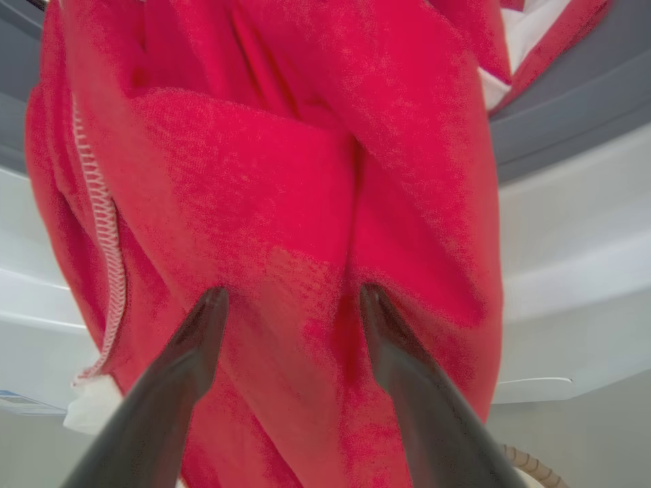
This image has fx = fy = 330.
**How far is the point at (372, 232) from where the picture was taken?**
10 cm

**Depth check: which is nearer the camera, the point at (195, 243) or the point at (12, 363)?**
The point at (195, 243)

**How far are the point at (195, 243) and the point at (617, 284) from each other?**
18 cm

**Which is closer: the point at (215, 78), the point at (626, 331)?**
The point at (215, 78)

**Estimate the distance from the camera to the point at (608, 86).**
10 cm

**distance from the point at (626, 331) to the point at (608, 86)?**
18 cm

